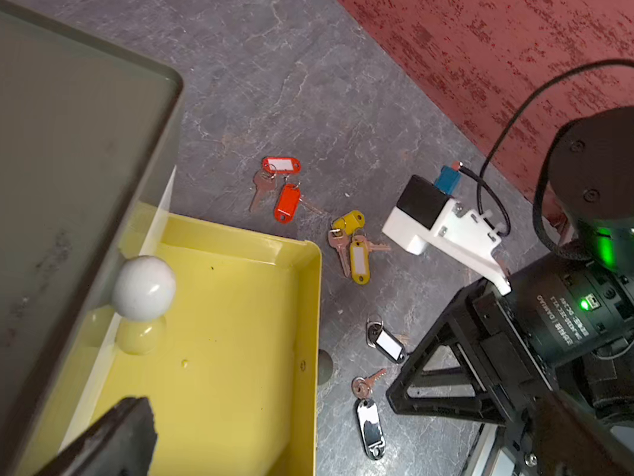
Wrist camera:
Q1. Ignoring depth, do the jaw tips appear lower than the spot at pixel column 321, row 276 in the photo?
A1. Yes

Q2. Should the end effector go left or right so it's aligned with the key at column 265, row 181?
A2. Left

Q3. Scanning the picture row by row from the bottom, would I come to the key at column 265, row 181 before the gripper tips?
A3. No

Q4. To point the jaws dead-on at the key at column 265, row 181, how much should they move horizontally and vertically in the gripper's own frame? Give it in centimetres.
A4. Left 8.8 cm, down 11.6 cm

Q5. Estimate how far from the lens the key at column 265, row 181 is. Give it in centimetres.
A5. 46.3 cm

